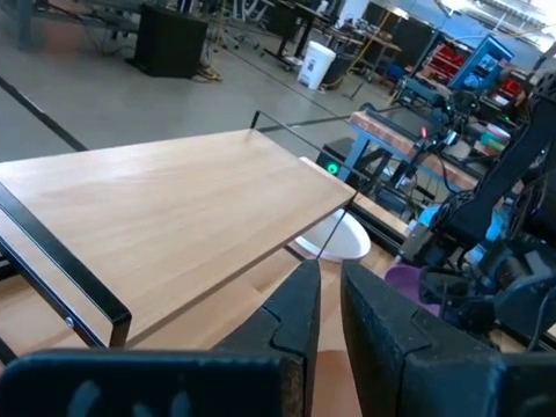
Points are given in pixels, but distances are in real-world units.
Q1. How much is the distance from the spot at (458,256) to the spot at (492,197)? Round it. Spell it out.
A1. six inches

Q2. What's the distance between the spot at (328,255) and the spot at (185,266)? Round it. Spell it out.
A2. fifteen inches

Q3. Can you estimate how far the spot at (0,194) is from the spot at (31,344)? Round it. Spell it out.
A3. seven inches

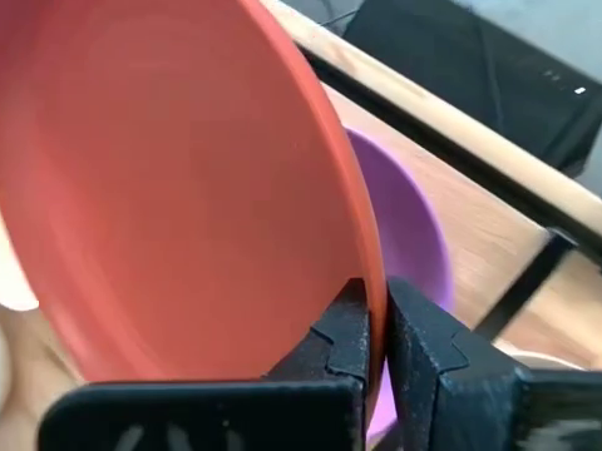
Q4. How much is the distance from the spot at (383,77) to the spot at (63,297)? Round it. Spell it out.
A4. twelve inches

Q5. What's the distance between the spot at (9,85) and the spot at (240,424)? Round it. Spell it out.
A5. eight inches

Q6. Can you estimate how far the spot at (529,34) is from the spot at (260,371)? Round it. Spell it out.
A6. forty-nine inches

